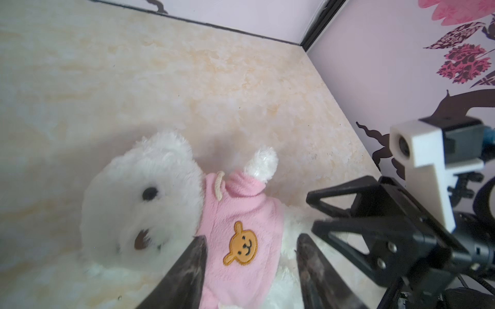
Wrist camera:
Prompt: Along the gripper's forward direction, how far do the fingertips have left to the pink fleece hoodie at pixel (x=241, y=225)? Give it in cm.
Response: 7 cm ahead.

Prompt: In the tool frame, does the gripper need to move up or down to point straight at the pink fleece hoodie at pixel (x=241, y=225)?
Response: Move down.

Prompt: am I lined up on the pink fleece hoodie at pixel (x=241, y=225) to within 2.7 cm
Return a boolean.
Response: false

